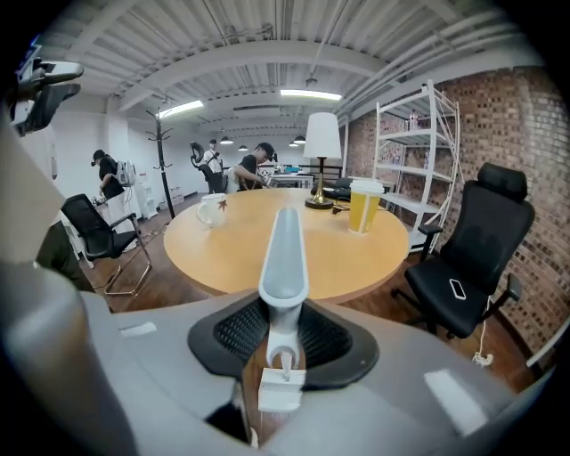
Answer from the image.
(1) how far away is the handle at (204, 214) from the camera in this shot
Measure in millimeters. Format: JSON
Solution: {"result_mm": 326}
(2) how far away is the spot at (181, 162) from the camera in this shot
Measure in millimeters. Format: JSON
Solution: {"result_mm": 3651}
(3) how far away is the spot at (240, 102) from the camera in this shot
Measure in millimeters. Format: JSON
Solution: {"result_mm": 2725}
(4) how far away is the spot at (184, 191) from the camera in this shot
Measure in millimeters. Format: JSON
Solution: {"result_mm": 4021}
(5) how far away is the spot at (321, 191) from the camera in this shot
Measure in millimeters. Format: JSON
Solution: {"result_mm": 563}
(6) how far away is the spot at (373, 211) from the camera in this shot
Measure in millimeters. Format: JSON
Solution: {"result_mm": 306}
